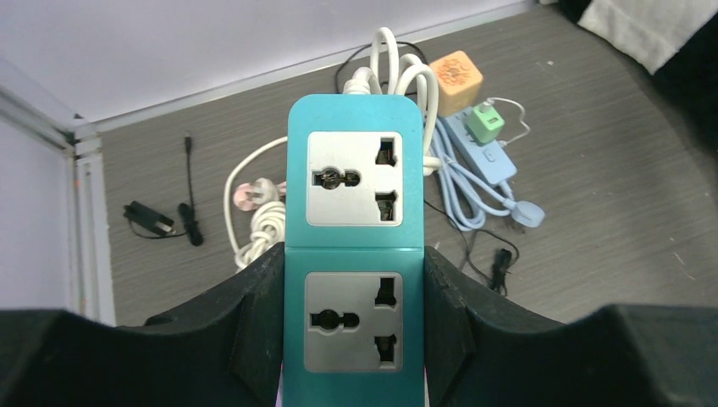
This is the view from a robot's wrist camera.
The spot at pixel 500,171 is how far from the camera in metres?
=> about 0.486 m
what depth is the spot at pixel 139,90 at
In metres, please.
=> about 0.554 m
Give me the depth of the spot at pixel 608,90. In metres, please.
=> about 0.551 m
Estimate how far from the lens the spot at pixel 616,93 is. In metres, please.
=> about 0.548 m
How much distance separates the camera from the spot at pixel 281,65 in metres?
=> about 0.592 m
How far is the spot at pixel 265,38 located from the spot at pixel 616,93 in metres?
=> about 0.534 m
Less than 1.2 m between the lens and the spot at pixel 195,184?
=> yes
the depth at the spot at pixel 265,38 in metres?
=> about 0.537 m
